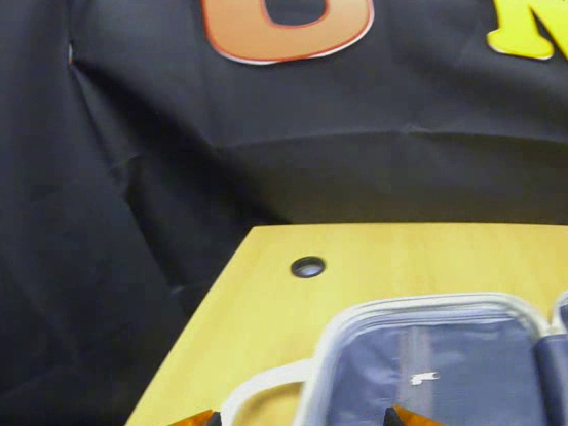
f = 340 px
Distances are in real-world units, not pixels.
Any idea how far the point at [120, 92] is from the point at [151, 413]? Roughly is fine. Approximately 56 cm
Does the camera see the table at [268, 316] at a greater distance than the suitcase at [494, 419]? Yes
Depth reading at the point at [133, 348]? Roughly is fine. Approximately 57 cm
Please tell me whether the point at [353, 286] or the point at [261, 363] is farther from the camera. The point at [353, 286]
